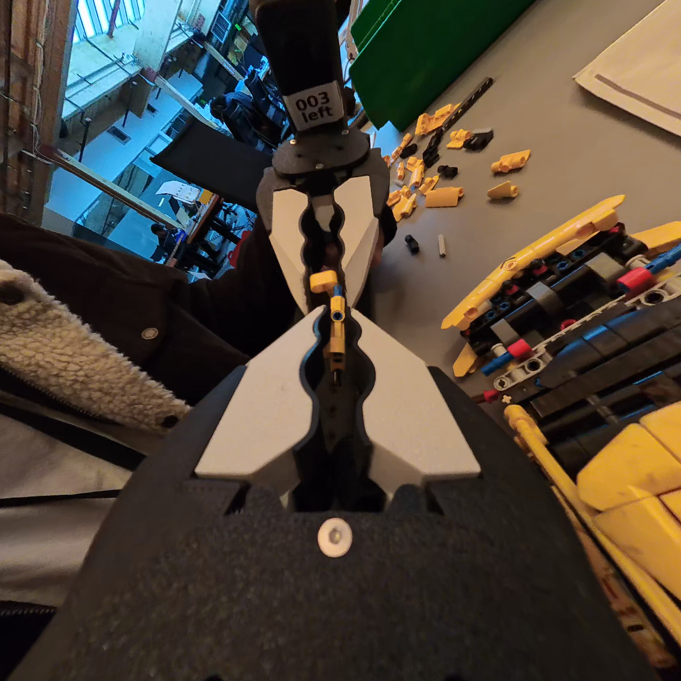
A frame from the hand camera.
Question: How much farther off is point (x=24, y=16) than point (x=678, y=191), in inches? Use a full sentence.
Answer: Compared with point (x=678, y=191), point (x=24, y=16) is farther from the lens by 121.7 in.

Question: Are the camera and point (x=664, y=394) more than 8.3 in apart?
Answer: no

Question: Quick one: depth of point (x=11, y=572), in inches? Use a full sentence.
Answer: From the look of it, point (x=11, y=572) is 7.1 in from the camera.

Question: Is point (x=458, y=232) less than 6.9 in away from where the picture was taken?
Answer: no

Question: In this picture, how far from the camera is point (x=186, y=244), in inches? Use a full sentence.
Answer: Along the camera's viewing axis, point (x=186, y=244) is 126.9 in out.

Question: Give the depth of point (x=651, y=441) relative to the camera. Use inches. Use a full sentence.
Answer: In camera coordinates, point (x=651, y=441) has a depth of 2.8 in.

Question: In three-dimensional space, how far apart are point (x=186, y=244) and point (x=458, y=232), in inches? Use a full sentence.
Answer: The distance from point (x=186, y=244) to point (x=458, y=232) is 143.3 in.

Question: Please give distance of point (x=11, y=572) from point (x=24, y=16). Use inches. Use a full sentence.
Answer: A string stretched from point (x=11, y=572) to point (x=24, y=16) would measure 233.8 in.

